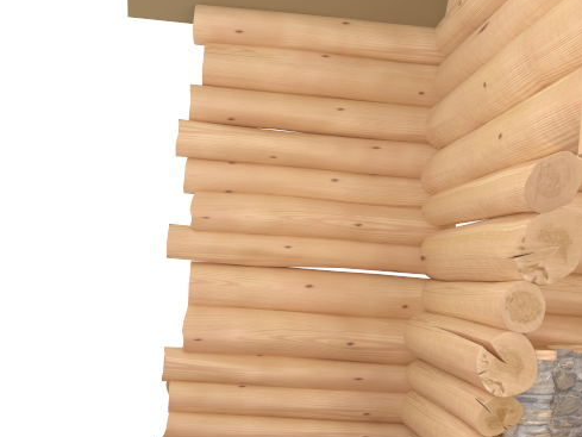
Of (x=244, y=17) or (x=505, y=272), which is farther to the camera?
(x=244, y=17)

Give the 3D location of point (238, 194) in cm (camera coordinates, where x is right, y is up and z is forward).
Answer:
(-49, 22, 1022)

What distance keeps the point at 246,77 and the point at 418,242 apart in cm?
225

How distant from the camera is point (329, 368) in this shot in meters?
10.2

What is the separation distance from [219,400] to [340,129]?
9.33ft

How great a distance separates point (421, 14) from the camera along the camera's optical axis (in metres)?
10.3

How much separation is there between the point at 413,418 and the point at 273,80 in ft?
11.3

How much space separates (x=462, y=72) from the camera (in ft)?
30.1

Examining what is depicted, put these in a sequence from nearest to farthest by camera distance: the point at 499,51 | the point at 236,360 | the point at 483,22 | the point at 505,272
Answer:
the point at 505,272
the point at 499,51
the point at 483,22
the point at 236,360

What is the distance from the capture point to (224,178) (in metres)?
10.2

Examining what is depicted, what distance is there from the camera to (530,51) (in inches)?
260

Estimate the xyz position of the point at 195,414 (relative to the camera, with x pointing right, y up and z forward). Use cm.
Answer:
(-91, -188, 1012)

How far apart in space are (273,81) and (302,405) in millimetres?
3102

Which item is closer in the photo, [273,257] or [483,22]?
[483,22]

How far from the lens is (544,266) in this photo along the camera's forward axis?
22.7 ft

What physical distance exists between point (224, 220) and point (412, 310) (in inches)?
79.2

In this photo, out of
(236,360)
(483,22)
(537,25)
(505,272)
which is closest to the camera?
(537,25)

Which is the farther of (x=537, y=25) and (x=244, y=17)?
(x=244, y=17)

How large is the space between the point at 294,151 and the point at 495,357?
3650 millimetres

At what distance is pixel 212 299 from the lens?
10.2 m

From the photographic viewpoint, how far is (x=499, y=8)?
25.6 feet

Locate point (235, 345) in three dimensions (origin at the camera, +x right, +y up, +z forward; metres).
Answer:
(-0.53, -1.21, 10.09)

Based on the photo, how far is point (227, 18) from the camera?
10168 mm
